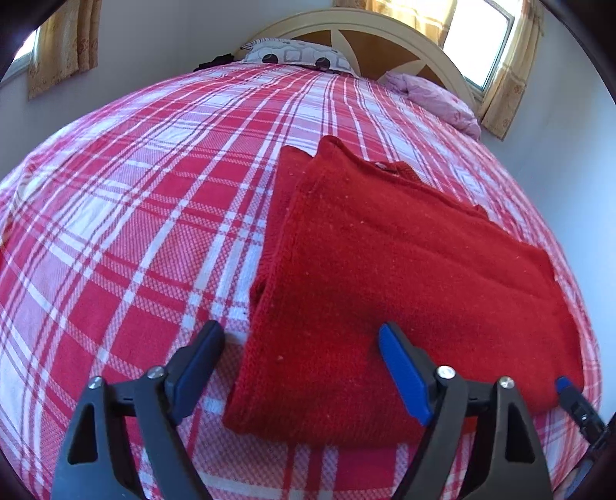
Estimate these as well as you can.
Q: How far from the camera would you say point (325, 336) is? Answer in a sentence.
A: From the lens, point (325, 336) is about 10.5 cm away.
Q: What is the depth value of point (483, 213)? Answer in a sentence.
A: The picture puts point (483, 213) at a depth of 26.4 cm.
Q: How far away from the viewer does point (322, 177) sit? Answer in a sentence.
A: The picture puts point (322, 177) at a depth of 16.6 cm.
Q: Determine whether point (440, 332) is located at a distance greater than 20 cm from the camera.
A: no
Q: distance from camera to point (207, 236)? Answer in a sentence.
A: Point (207, 236) appears at a camera distance of 15.3 cm.
